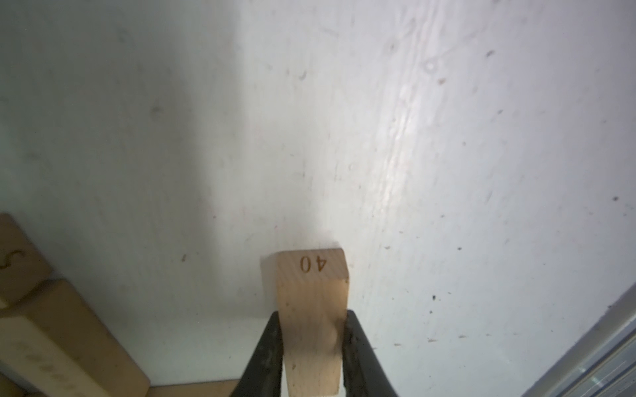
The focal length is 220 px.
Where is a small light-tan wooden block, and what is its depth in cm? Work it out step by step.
Location: (312, 273)
Endpoints: (280, 324), (344, 322)
Apparent size = sqrt((344 - 280)^2 + (324 - 322)^2) = 64 px
Physical size: about 2.3 cm
Distance = focal length * physical size / apparent size = 220 * 2.3 / 64 = 7.9 cm
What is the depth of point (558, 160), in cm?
6.8
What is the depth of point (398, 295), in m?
0.092
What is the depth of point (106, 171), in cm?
6.0
